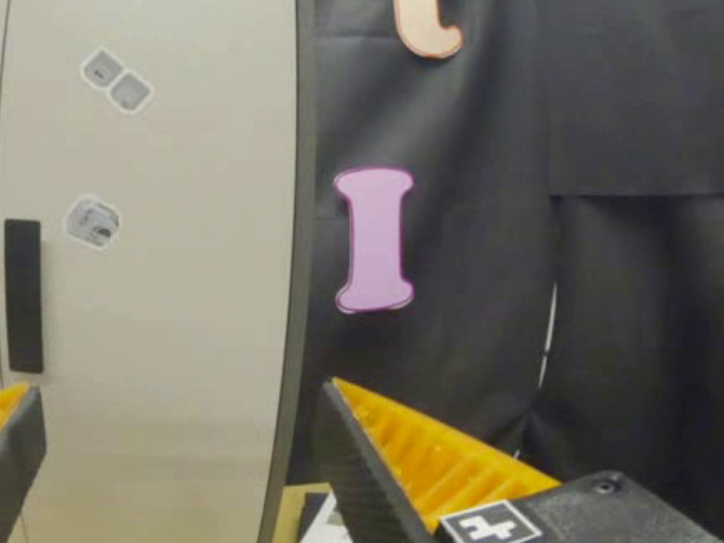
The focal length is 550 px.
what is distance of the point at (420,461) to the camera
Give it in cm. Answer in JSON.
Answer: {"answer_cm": 12.5}
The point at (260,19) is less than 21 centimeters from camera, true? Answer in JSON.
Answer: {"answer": false}
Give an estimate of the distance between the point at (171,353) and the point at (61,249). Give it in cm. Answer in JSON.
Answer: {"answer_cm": 14.1}
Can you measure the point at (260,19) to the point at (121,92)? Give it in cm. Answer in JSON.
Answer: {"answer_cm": 14.2}
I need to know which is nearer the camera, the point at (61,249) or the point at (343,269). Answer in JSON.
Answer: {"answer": "point at (61,249)"}
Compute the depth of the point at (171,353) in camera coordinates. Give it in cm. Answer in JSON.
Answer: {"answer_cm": 44.6}
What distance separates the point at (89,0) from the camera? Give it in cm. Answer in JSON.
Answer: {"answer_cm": 35.6}
